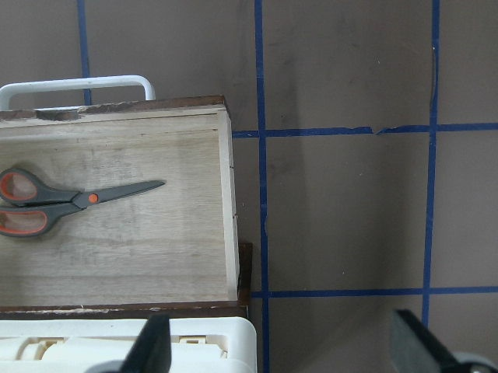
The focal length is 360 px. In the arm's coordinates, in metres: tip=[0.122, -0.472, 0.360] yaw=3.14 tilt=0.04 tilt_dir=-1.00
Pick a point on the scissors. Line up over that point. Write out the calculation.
Scissors: at (42, 205)
Spot straight below the gripper: (266, 209)
Offset right in the image ≈ -0.252 m
Offset up in the image ≈ 0.026 m
Image right, in the arm's axes = (cos(yaw), sin(yaw)) = (cos(3.14), sin(3.14)) = (-1.000, 0.002)
Image up, in the arm's axes = (-sin(yaw), cos(yaw)) = (-0.002, -1.000)
Move = offset right × image right + offset up × image up = -0.252 × (-1.000, 0.002) + 0.026 × (-0.002, -1.000) = (0.252, -0.027) m
New position = tip + move = (0.122, -0.472) + (0.252, -0.027) = (0.374, -0.499) m
Length of the move = √(0.252² + (-0.027)²) = 0.253 m
Lined up before moving (within 0.02 m)? 0.253 ≥ 0.02, so no
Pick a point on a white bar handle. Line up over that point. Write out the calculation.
White bar handle: at (16, 88)
Spot straight below the gripper: (266, 209)
Offset right in the image ≈ -0.257 m
Offset up in the image ≈ 0.151 m
Image right, in the arm's axes = (cos(yaw), sin(yaw)) = (cos(3.14), sin(3.14)) = (-1.000, 0.002)
Image up, in the arm's axes = (-sin(yaw), cos(yaw)) = (-0.002, -1.000)
Move = offset right × image right + offset up × image up = -0.257 × (-1.000, 0.002) + 0.151 × (-0.002, -1.000) = (0.257, -0.152) m
New position = tip + move = (0.122, -0.472) + (0.257, -0.152) = (0.379, -0.624) m
Length of the move = √(0.257² + (-0.152)²) = 0.299 m
Lined up before moving (within 0.02 m)? 0.299 ≥ 0.02, so no
